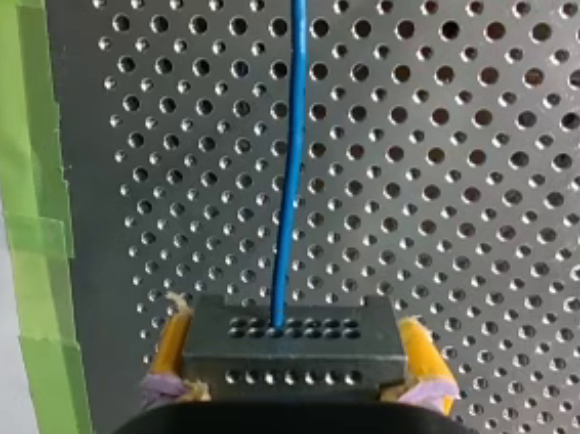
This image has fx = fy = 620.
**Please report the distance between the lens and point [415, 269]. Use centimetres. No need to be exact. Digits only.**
34

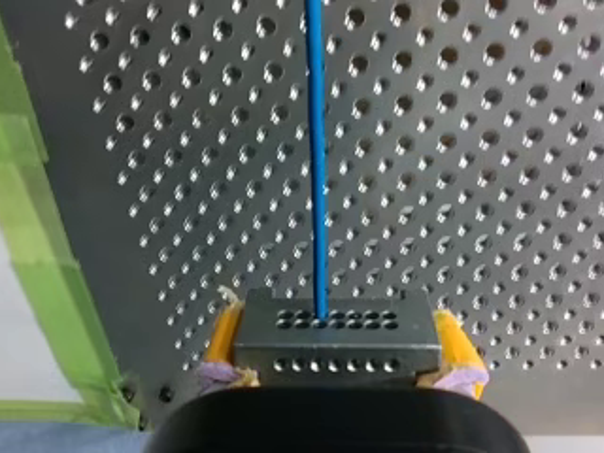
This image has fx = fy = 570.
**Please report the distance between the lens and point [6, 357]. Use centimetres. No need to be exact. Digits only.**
41

